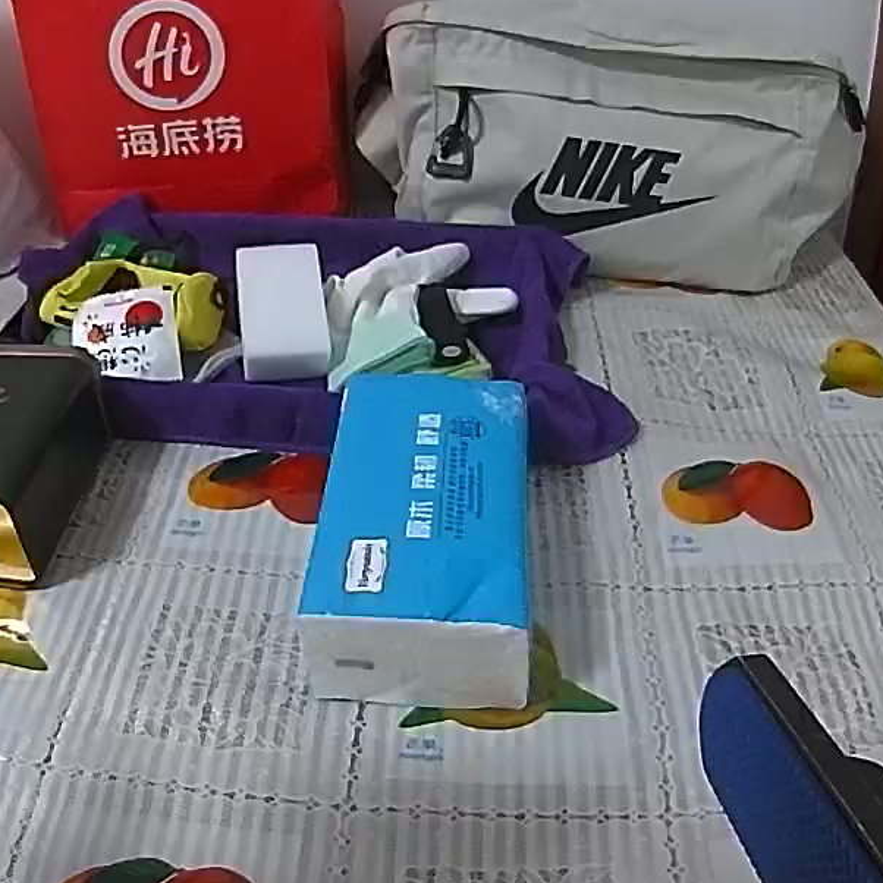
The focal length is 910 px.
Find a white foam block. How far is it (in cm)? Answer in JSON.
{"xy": [282, 292], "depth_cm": 53.2}
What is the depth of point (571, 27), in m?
0.578
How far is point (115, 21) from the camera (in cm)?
58.8
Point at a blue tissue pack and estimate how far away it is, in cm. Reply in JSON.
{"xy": [412, 610], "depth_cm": 32.9}
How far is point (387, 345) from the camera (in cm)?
50.2
